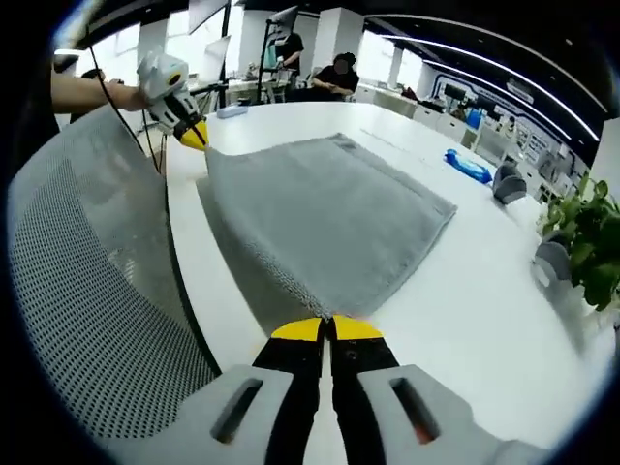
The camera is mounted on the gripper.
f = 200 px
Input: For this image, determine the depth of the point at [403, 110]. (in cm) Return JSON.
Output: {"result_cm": 291.0}
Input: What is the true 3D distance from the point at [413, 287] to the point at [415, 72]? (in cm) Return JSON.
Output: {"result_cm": 727.3}
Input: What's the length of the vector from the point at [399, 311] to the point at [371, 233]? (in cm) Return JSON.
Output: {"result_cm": 10.5}
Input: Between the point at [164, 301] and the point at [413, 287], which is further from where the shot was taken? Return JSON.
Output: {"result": "point at [413, 287]"}
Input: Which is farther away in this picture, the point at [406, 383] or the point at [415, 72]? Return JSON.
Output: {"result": "point at [415, 72]"}
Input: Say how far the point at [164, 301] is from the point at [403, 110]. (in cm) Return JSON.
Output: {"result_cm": 377.8}
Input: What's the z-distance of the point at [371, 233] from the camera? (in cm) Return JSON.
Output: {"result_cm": 25.3}
